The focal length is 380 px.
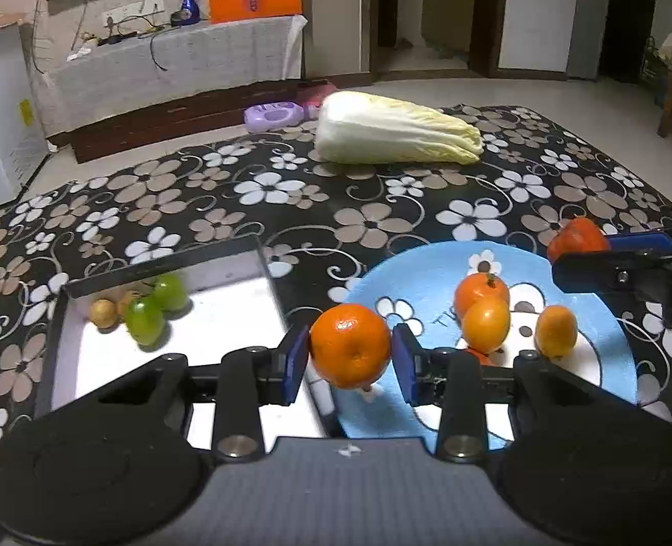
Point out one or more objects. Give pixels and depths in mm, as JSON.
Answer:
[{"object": "black-rimmed white tray", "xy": [260, 250], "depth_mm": 274}, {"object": "blue plate", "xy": [403, 276], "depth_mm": 274}, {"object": "orange mandarin", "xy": [351, 346], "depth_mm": 154}, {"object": "flowered tablecloth", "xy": [480, 214], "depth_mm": 367}, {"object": "apple", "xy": [577, 236], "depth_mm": 154}, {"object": "napa cabbage", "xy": [393, 135], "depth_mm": 400}]

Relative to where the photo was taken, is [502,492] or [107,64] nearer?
[502,492]

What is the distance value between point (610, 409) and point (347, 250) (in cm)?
28.3

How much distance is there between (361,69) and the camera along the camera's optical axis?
2023 millimetres

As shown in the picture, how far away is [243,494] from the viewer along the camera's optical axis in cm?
5.0

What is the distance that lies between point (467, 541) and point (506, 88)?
8.945 ft

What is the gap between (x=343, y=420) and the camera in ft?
0.614

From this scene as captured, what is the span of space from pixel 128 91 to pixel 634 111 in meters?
3.380

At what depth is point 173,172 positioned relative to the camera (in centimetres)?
44.9

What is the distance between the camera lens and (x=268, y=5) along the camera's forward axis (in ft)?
4.343

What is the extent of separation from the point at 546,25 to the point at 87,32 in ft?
10.017

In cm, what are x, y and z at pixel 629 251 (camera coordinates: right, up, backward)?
(12.4, 0.7, -12.6)

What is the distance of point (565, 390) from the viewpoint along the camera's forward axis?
0.257ft

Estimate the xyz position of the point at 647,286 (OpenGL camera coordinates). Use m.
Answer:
(0.124, -0.008, -0.114)

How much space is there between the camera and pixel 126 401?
0.257 ft

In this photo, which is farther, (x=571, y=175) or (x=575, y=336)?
(x=571, y=175)

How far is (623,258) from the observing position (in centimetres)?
12.7
